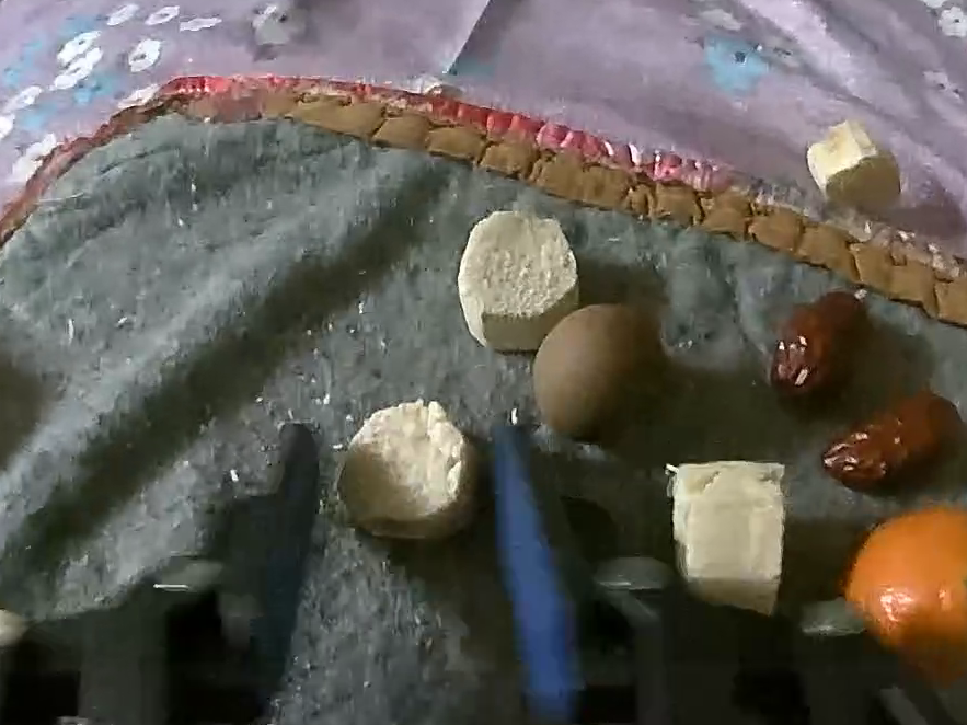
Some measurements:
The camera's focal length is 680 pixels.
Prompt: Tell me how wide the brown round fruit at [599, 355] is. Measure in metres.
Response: Around 0.027 m

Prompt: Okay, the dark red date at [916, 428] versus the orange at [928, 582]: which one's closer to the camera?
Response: The orange

